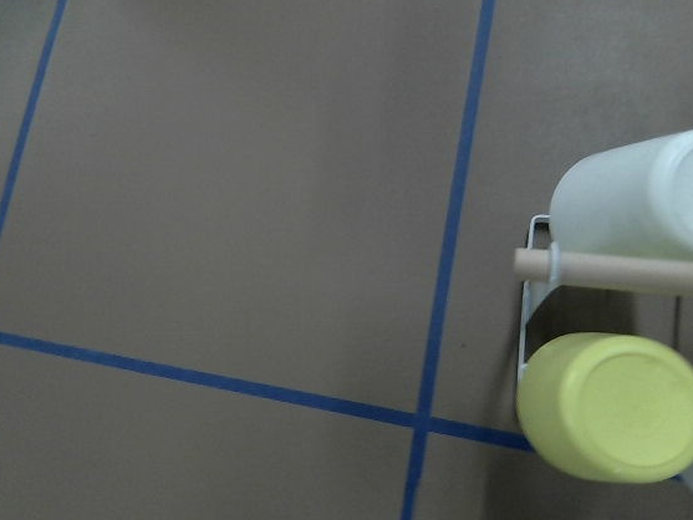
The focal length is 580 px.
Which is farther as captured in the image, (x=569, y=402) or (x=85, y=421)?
(x=85, y=421)

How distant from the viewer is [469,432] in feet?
1.270

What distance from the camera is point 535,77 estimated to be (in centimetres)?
42.6

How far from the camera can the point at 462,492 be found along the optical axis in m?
0.381

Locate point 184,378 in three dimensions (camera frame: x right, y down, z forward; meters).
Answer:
(-0.124, 0.091, 0.446)

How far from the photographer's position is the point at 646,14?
415 mm

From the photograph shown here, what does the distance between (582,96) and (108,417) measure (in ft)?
1.426

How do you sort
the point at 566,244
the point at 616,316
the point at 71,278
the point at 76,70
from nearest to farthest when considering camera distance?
the point at 566,244 → the point at 616,316 → the point at 71,278 → the point at 76,70

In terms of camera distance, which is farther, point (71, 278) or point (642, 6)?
point (71, 278)

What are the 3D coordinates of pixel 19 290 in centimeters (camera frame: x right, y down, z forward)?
(-28.0, 2.6, 50.1)

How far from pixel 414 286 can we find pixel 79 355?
27.9 cm

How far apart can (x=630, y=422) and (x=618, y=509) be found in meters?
0.173

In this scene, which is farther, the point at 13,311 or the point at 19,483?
the point at 13,311

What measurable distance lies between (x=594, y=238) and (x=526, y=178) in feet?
0.466

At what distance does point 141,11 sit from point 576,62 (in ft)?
1.252

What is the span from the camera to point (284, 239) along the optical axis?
0.450 m

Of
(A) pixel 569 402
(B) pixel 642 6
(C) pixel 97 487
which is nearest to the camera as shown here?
(A) pixel 569 402

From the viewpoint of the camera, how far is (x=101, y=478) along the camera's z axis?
447 millimetres

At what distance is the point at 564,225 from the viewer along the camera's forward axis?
30.1 cm

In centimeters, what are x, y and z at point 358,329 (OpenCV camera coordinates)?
(0.9, 5.1, 42.1)

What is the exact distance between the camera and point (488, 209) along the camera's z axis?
415 millimetres

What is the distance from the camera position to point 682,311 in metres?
0.363

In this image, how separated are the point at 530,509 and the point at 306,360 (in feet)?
0.595
